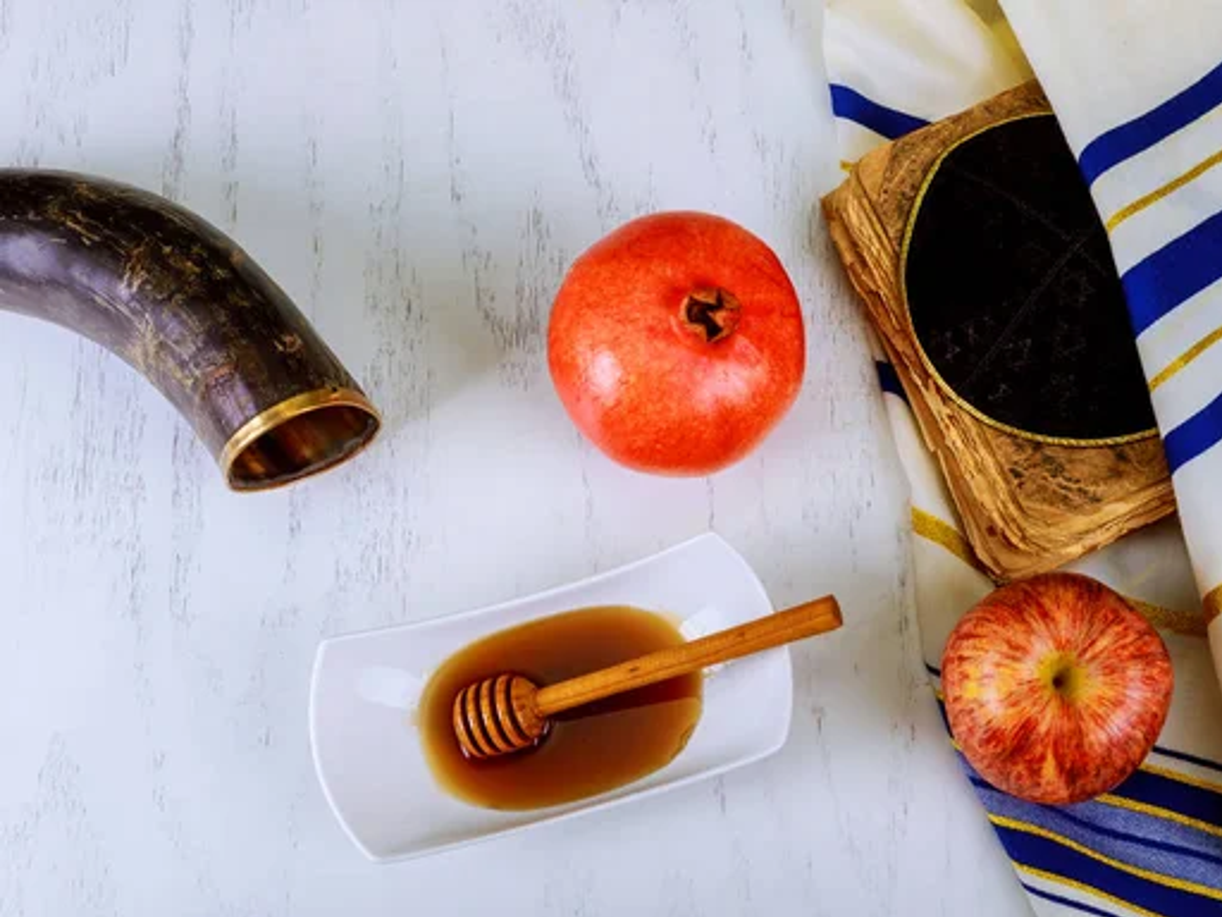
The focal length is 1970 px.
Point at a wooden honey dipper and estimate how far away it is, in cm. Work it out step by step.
Location: (531, 708)
Endpoints: (454, 727), (836, 612)
Size in pixels = sqrt((836 - 454)**2 + (727 - 612)**2) = 399 px
Real size ~ 13.0 cm
Depth = focal length * real size / size in pixels = 1970 * 13.0 / 399 = 64.2 cm
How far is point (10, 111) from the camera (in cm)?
73.7
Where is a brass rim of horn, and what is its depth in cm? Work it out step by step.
Location: (299, 438)
Endpoints: (223, 471), (373, 407)
Size in pixels = sqrt((373 - 223)**2 + (471 - 407)**2) = 163 px
Real size ~ 5.6 cm
Depth = focal length * real size / size in pixels = 1970 * 5.6 / 163 = 67.7 cm
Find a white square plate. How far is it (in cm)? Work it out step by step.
Location: (414, 650)
Endpoints: (313, 760), (786, 650)
Size in pixels = sqrt((786 - 313)**2 + (760 - 650)**2) = 486 px
Real size ~ 15.9 cm
Depth = focal length * real size / size in pixels = 1970 * 15.9 / 486 = 64.5 cm
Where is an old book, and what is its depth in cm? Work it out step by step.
Location: (1006, 333)
Endpoints: (939, 122), (1082, 552)
Size in pixels = sqrt((1082 - 939)**2 + (552 - 122)**2) = 453 px
Real size ~ 15.9 cm
Depth = focal length * real size / size in pixels = 1970 * 15.9 / 453 = 69.1 cm
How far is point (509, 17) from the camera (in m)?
0.766
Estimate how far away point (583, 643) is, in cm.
67.0
